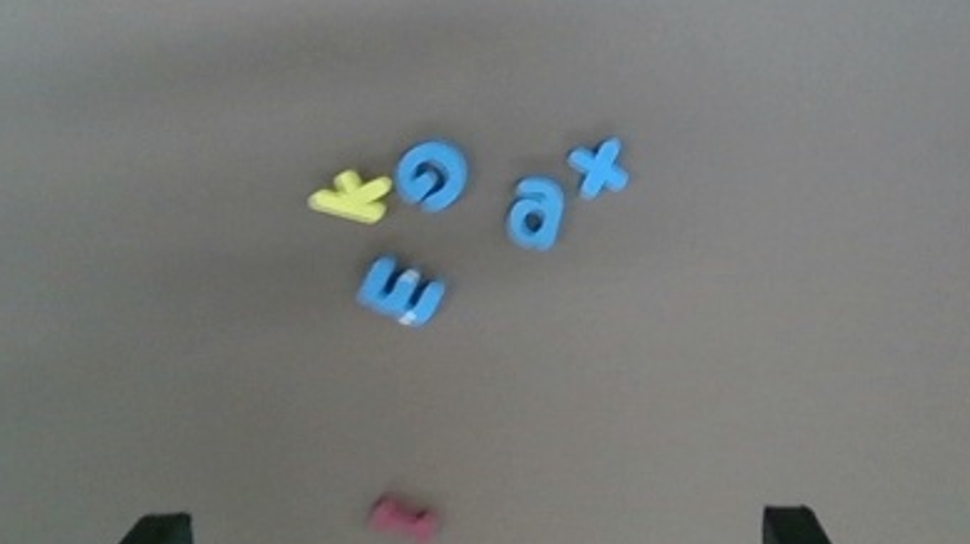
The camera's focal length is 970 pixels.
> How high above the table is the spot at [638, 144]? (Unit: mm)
Its height is 0 mm.
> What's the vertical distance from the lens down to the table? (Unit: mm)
It's 451 mm up.
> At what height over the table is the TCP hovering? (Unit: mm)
The tips are 306 mm up.
